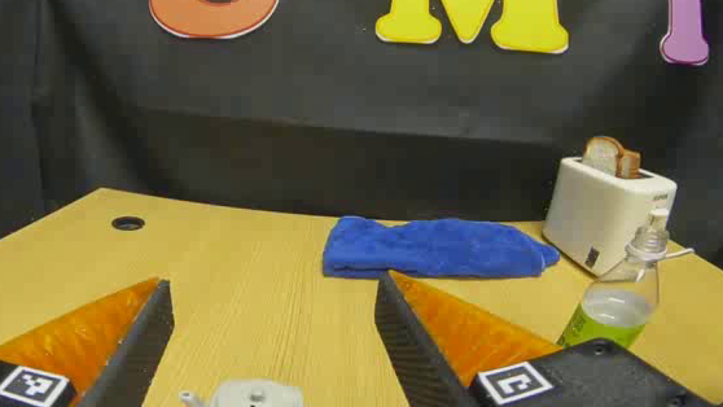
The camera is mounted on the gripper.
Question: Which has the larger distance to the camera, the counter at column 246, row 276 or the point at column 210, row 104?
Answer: The point at column 210, row 104

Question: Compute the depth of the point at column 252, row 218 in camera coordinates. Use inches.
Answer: 26.1 inches

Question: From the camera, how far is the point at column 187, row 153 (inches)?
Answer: 26.6 inches

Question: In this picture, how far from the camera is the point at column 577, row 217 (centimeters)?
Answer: 57.6 centimeters

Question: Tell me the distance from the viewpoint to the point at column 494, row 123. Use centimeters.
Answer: 64.9 centimeters

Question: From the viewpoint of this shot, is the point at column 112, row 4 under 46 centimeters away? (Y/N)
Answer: N

